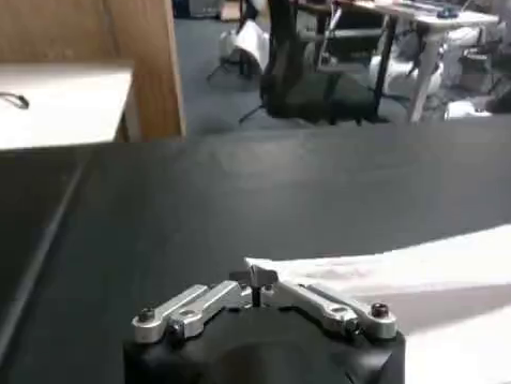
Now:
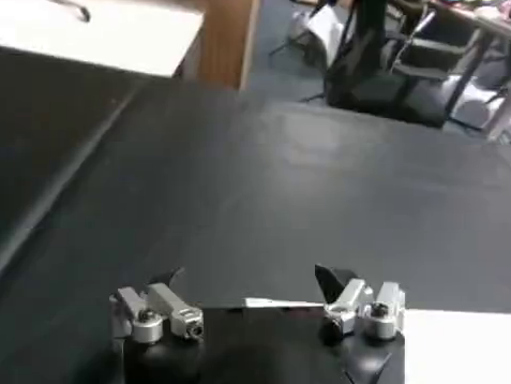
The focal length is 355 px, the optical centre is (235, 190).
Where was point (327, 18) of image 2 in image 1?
[252, 31]
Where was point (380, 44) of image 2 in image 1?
[300, 49]
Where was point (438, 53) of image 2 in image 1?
[360, 38]
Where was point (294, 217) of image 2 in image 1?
[235, 235]
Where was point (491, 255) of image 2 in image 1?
[393, 221]
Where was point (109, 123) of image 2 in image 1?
[69, 198]
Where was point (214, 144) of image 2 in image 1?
[161, 191]
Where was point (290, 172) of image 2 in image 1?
[227, 198]
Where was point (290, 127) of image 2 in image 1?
[222, 158]
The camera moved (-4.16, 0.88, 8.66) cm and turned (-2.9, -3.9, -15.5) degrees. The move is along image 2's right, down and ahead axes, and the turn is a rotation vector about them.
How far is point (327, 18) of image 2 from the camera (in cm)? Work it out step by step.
Match in image 1: (252, 31)
Lens distortion: small
With the camera's turn undone = (252, 31) rotated by (2.9, 3.9, 15.5) degrees = (323, 22)
Parallax in x = 323 - 327 = -4 px, too small to triangulate
Depth by eye ~ 331.3 cm
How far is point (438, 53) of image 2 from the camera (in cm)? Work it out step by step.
Match in image 1: (360, 38)
Lens distortion: small
With the camera's turn undone = (360, 38) rotated by (2.9, 3.9, 15.5) degrees = (432, 56)
Parallax in x = 432 - 438 = -6 px, too small to triangulate
Depth by eye ~ 356.2 cm
